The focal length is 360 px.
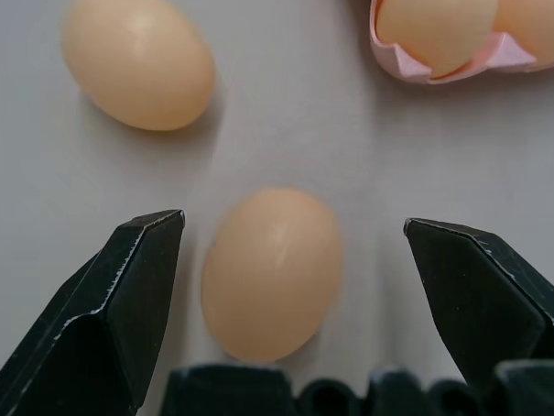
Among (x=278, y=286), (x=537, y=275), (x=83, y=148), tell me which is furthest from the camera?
(x=83, y=148)

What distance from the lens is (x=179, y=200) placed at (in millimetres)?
116

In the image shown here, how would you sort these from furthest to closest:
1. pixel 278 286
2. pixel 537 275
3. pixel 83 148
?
pixel 83 148 > pixel 278 286 > pixel 537 275

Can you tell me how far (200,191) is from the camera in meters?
0.12

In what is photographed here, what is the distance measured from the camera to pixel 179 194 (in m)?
0.12

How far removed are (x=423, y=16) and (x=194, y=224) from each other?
10.3 centimetres

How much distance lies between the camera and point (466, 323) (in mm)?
74

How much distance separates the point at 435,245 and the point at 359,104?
0.252 feet

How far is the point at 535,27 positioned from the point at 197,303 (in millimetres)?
154

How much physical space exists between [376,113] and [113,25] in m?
0.10

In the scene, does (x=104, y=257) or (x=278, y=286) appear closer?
(x=104, y=257)

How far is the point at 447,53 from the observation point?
12.4 centimetres

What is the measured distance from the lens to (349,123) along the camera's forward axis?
141 millimetres

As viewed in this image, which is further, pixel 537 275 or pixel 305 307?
pixel 305 307

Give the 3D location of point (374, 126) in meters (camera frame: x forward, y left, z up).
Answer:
(0.143, -0.039, 0.032)

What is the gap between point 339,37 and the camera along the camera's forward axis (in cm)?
15.2

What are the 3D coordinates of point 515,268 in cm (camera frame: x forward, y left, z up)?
(6.6, -4.3, -1.1)

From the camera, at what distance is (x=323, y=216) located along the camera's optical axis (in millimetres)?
97

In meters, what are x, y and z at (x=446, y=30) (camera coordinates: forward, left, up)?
(0.120, -0.057, 0.059)

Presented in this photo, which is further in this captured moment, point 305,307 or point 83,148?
point 83,148

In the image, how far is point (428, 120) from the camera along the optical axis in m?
0.15

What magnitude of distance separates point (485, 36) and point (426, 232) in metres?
0.08

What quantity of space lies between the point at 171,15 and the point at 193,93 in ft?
0.07
